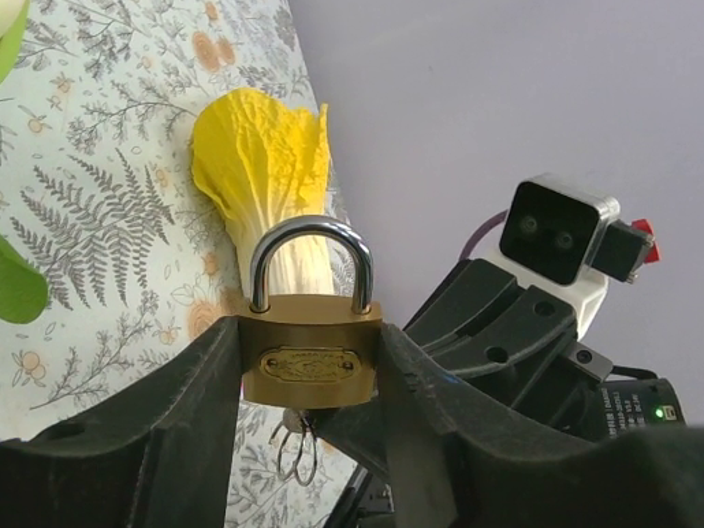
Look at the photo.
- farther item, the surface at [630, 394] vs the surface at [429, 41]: surface at [429, 41]
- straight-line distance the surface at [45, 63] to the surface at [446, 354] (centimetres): 30
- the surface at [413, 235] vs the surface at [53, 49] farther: surface at [413, 235]
